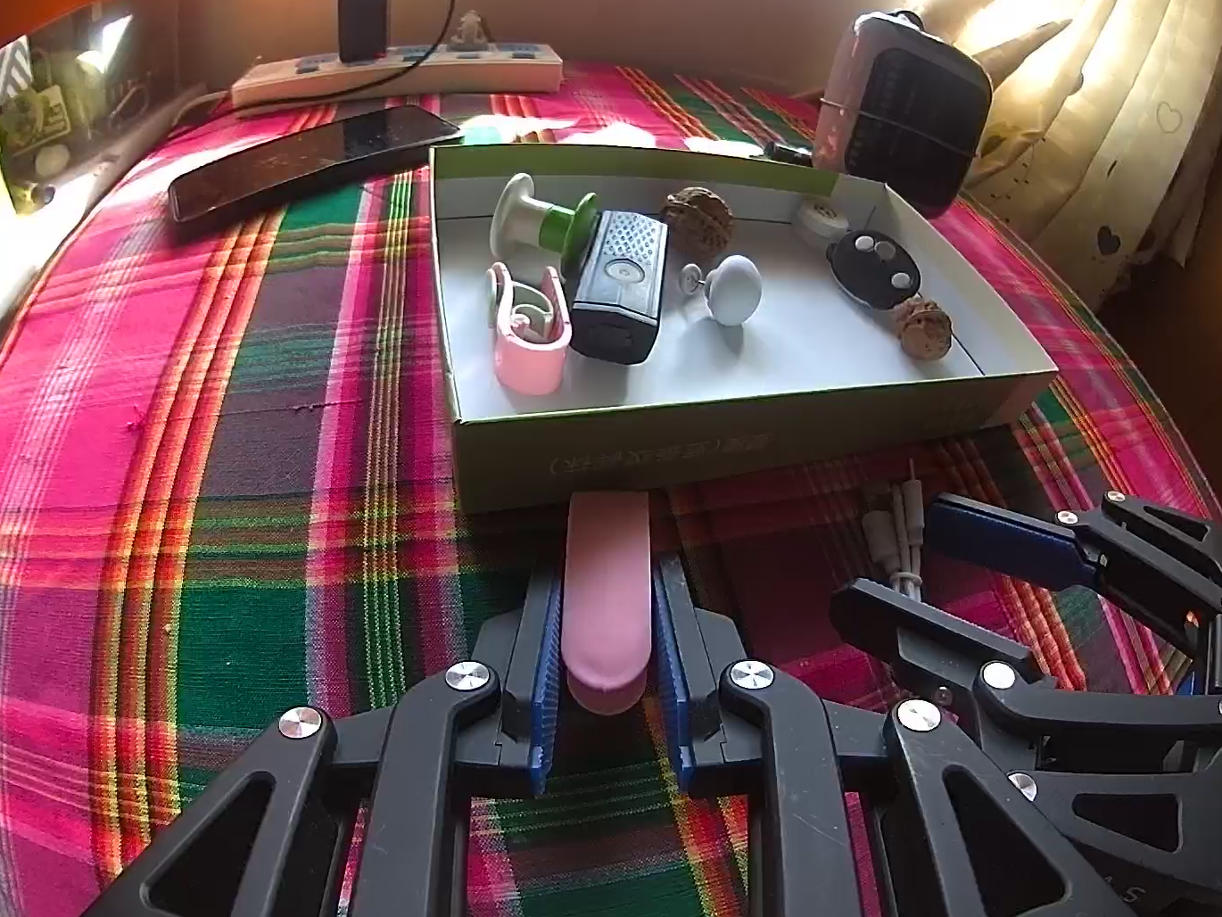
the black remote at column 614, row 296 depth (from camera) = 16.3 cm
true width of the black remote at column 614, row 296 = 3.0 cm
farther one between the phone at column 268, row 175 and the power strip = The power strip
